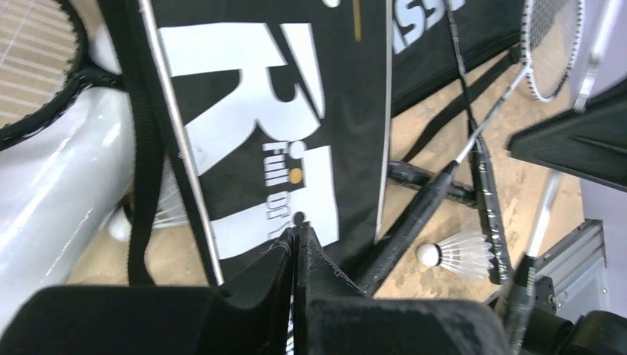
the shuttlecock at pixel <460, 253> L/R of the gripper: Right
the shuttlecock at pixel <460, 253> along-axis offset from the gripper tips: 10.5 centimeters
